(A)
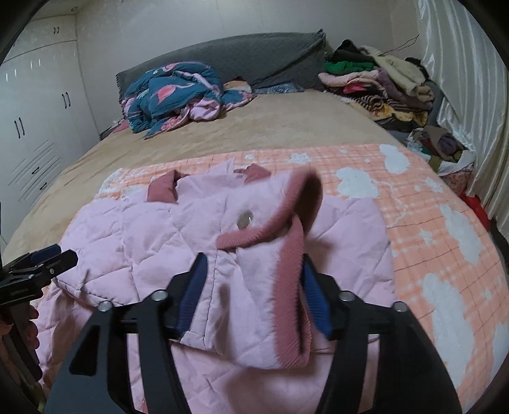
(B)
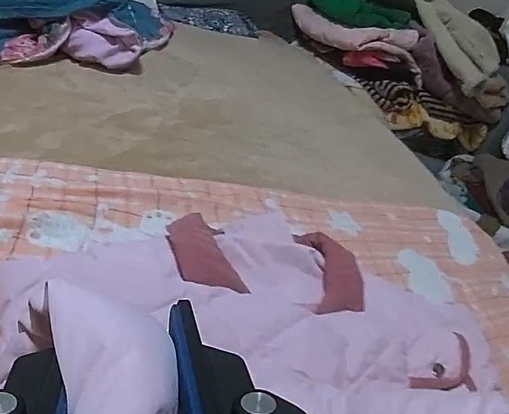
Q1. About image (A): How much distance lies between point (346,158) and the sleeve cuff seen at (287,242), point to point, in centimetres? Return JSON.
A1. {"result_cm": 42.6}

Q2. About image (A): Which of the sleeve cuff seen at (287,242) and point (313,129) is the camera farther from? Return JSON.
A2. {"result": "point (313,129)"}

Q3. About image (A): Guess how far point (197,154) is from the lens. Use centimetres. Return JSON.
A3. {"result_cm": 57.3}

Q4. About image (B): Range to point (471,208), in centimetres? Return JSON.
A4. {"result_cm": 159.1}

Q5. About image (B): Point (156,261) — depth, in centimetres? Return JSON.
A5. {"result_cm": 43.8}

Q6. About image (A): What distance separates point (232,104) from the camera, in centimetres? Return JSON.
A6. {"result_cm": 103.3}

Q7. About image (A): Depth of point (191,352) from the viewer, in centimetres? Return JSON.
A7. {"result_cm": 14.3}

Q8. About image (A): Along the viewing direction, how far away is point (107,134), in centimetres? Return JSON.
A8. {"result_cm": 164.8}

